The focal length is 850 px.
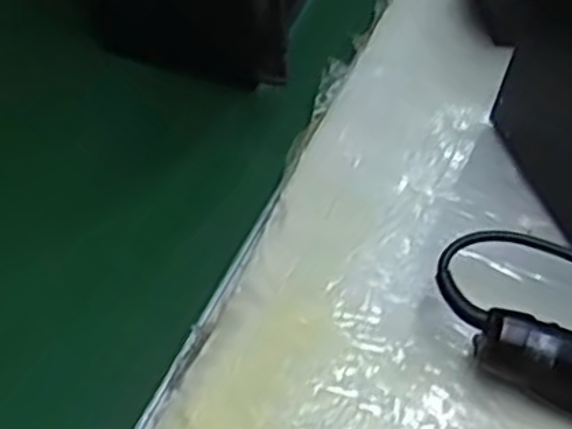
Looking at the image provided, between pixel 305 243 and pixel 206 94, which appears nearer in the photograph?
pixel 305 243

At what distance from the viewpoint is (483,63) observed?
67.5cm

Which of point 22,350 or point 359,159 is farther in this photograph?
point 22,350

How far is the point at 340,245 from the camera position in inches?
21.56

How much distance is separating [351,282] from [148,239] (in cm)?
21.0

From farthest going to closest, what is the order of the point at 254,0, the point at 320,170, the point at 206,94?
the point at 206,94
the point at 320,170
the point at 254,0

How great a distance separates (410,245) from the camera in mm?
549

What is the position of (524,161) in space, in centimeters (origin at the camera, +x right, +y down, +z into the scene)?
(16.6, -3.6, 59.0)

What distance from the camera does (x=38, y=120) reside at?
654mm

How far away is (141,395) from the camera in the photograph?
27.90 inches

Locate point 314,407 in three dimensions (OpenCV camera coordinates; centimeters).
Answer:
(1.6, 10.7, 46.6)

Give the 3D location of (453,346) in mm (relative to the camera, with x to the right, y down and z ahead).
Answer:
(100, 79, 505)

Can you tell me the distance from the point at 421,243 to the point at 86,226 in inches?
10.92

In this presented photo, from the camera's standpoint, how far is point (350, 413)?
466 millimetres

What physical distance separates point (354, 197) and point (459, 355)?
5.29 inches

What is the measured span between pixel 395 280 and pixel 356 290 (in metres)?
0.03

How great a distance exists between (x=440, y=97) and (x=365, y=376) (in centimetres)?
25.4

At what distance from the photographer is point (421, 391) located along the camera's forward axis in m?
0.48

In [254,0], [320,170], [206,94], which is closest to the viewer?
[254,0]

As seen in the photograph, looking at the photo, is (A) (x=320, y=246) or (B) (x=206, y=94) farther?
(B) (x=206, y=94)

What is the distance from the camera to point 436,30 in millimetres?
695

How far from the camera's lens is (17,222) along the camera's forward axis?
68.8cm

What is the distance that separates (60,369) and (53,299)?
0.06 m
